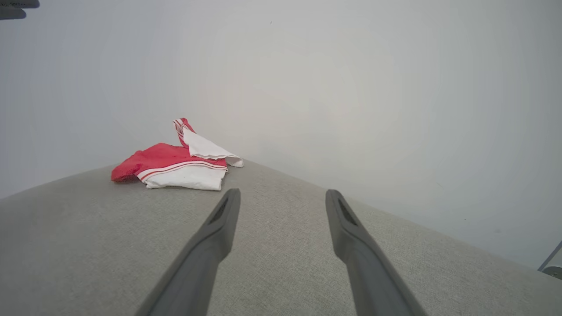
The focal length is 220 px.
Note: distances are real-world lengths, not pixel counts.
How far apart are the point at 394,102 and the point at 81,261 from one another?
62.8 centimetres

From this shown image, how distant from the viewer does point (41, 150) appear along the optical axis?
27.56 inches

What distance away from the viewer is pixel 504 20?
36.1cm

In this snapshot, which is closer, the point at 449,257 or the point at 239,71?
the point at 449,257

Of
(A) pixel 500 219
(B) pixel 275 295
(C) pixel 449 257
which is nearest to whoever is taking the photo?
(B) pixel 275 295

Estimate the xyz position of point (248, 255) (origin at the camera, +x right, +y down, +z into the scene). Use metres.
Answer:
(-0.040, 0.097, 0.256)

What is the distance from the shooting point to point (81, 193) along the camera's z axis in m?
0.370

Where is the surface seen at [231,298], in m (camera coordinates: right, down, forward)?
(-0.050, 0.122, 0.209)

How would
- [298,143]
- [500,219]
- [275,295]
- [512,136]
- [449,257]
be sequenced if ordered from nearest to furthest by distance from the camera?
[275,295] → [449,257] → [512,136] → [500,219] → [298,143]

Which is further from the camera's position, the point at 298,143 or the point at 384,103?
the point at 298,143

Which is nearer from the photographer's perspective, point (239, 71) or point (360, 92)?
point (360, 92)

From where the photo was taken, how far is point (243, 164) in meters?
0.525

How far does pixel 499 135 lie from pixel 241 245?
1.743 feet

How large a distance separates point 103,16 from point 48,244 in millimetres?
937

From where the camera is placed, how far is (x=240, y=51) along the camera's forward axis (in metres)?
0.720

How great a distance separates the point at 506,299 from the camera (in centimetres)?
22.2

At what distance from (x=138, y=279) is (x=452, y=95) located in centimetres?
61.6

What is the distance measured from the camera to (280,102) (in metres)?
0.693

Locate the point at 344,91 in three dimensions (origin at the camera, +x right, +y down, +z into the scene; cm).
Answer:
(16.4, -21.9, 56.6)

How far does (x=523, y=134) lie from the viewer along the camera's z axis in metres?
0.393

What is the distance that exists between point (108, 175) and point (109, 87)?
60.3 centimetres

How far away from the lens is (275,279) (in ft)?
0.755

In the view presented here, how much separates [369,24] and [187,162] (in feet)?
1.654
